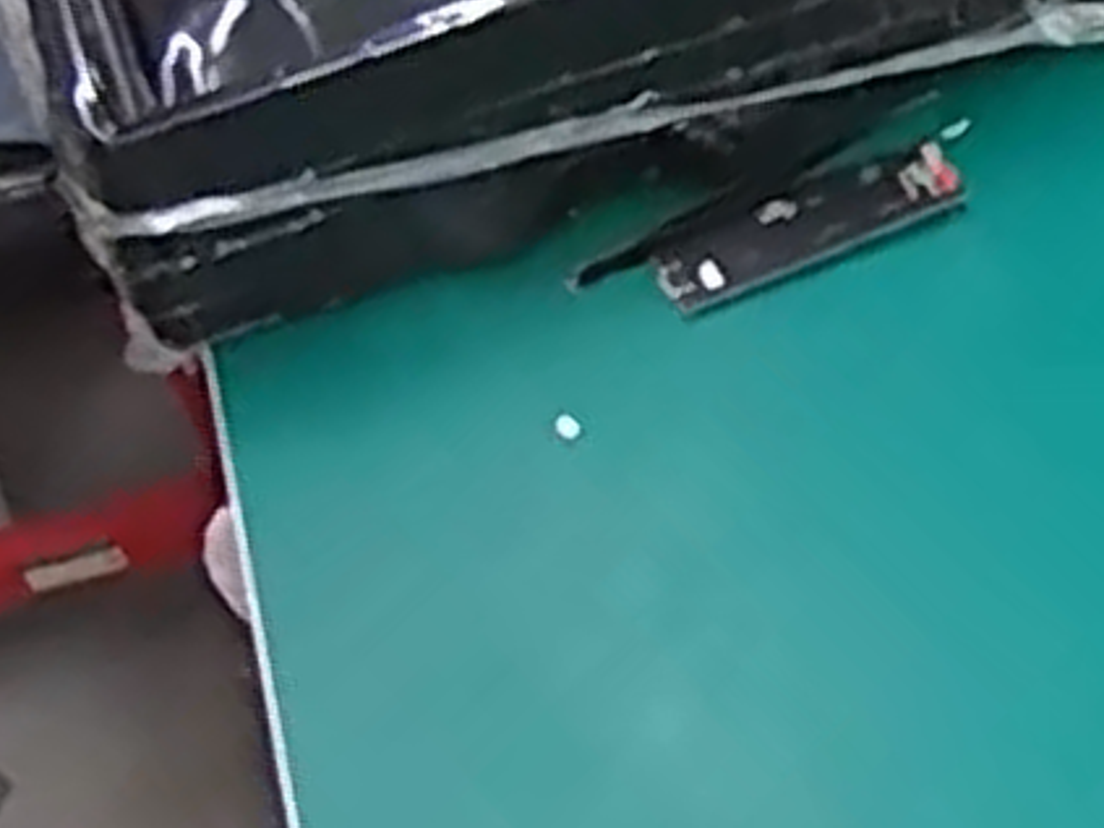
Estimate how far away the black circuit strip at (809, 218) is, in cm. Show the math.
Edges: (658, 287), (954, 163)
True size ≈ 9.3 cm
Size in the image = √((954 - 658)² + (287 - 163)²) = 321 px
Focal length ≈ 1980 px
Depth = focal length × true size / size in the image = 1980 × 9.3 / 321 = 57.4 cm
